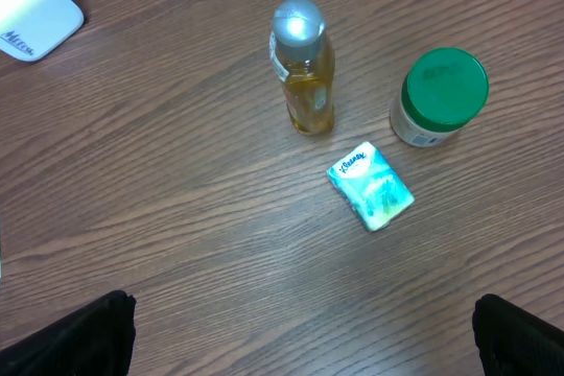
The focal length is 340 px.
If pixel size alone were used to judge real size, would that method underestimate or overestimate the teal tissue pack relative to the yellow bottle located at (300,45)?
underestimate
If I poke the left side of the green-lidded jar, as seen in the image, does it move closer to the yellow bottle located at (300,45)?
no
Would a camera move just long enough to touch the teal tissue pack be too short to touch the yellow bottle located at (300,45)?
no
Picture this frame reflected across its horizontal center line. On which side of the green-lidded jar, right or left, does the yellow bottle located at (300,45) land?
left
Should a hand pushing the teal tissue pack toward the gripper rest on its left side, camera's view?
no
Suppose a grasp at the current spot misses the teal tissue pack. Seen from the camera, which side of the empty grasp is the teal tissue pack on, right or left?
right
